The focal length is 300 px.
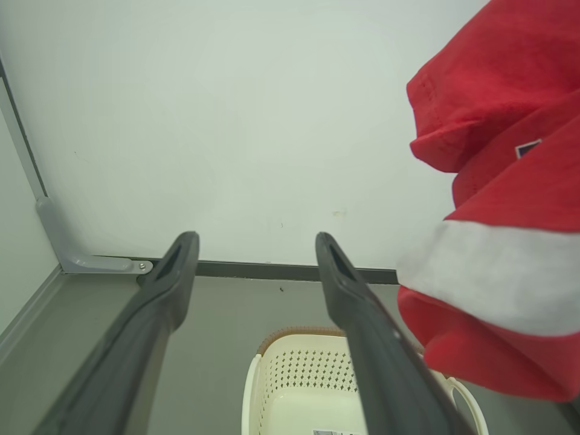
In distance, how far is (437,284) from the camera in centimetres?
14.1

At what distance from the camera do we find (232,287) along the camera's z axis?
726mm

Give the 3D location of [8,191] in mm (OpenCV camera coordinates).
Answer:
(-521, -50, 476)

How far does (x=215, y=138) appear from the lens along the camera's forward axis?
0.572 metres

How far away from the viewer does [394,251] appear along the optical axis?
0.739 m

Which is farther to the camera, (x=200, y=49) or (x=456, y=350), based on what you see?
(x=200, y=49)

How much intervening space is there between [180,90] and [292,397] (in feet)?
1.945

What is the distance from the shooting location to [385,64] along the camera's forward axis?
53.0 cm

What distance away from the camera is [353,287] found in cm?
9.8

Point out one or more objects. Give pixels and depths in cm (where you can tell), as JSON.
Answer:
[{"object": "basket", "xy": [302, 375], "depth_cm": 51.7}, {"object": "clothing", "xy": [530, 180]}]

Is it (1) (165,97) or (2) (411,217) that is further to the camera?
(2) (411,217)

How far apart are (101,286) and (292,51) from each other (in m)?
0.674

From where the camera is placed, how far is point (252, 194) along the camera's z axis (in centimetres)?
64.1

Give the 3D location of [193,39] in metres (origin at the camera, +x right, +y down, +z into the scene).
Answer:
(-0.161, -0.299, 0.485)

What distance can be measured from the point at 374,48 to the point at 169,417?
716 millimetres

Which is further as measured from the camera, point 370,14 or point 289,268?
point 289,268

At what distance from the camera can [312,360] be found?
506mm

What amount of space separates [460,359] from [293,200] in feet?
1.721
